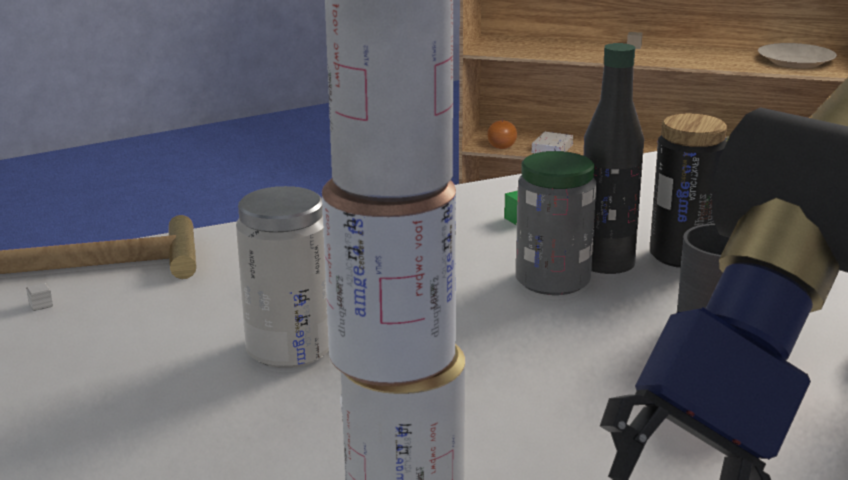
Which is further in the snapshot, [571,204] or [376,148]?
[571,204]

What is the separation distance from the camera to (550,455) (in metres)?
0.909

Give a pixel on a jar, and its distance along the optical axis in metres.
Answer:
(555, 222), 1.123 metres

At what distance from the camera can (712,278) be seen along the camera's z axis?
1037mm

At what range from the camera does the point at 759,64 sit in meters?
2.687

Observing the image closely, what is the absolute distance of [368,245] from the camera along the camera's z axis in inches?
24.43

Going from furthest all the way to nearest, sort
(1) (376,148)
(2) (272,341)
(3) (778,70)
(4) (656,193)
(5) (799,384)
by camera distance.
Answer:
1. (3) (778,70)
2. (4) (656,193)
3. (2) (272,341)
4. (5) (799,384)
5. (1) (376,148)

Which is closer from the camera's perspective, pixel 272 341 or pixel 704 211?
pixel 272 341

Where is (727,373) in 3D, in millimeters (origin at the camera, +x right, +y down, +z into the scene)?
(180, 79, 694)

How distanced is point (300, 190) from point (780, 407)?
0.481 meters

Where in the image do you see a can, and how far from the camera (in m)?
(390,285), 0.628 m

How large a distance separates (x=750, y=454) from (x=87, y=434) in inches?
20.63

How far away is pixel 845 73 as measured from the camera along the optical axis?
2.614 meters

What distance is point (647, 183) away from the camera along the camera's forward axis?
144.0 cm

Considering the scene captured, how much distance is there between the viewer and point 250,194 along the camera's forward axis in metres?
1.019

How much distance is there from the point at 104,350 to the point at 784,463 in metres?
0.597

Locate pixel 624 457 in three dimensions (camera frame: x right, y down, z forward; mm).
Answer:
(118, 128, 685)

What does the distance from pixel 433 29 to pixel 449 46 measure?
0.019 meters

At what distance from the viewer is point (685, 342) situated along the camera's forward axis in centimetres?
69.0
